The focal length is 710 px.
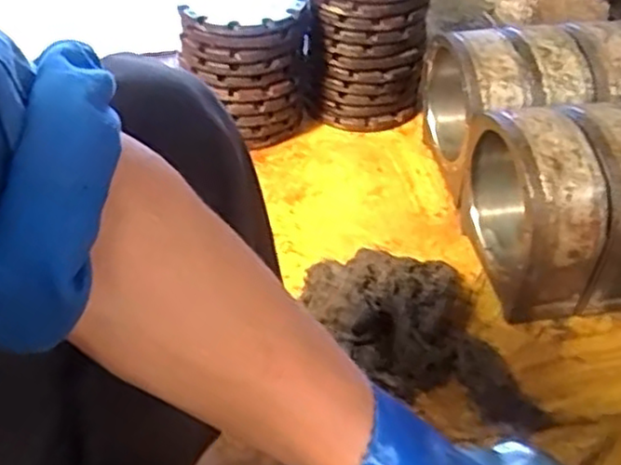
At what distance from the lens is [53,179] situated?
0.934 ft

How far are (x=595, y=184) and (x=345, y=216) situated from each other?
0.402 metres

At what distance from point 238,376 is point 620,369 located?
691 mm

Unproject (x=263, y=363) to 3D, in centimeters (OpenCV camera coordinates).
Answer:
(-2.3, 6.3, 35.3)

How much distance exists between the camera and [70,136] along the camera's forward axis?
288 mm

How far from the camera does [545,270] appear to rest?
33.96 inches

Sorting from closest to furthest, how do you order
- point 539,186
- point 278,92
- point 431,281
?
1. point 539,186
2. point 431,281
3. point 278,92

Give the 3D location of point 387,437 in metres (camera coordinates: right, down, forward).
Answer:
(0.041, 0.108, 0.391)

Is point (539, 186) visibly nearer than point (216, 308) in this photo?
No

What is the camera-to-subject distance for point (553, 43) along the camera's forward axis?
3.323ft

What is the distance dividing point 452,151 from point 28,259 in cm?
96.7

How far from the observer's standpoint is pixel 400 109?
4.157 ft

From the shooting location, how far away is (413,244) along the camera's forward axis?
3.516 ft

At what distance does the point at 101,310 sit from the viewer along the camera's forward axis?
32.6 centimetres

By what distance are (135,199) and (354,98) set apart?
95.5cm

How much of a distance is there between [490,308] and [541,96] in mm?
309

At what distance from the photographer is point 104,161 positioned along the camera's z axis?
0.960ft

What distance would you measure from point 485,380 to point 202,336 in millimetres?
596

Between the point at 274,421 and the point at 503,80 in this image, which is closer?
the point at 274,421

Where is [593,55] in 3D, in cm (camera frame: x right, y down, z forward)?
(41.1, -25.7, 100.4)

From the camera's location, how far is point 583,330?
3.096 feet

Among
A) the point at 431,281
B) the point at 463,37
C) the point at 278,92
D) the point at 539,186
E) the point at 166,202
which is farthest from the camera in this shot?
the point at 278,92

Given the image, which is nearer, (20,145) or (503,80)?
(20,145)
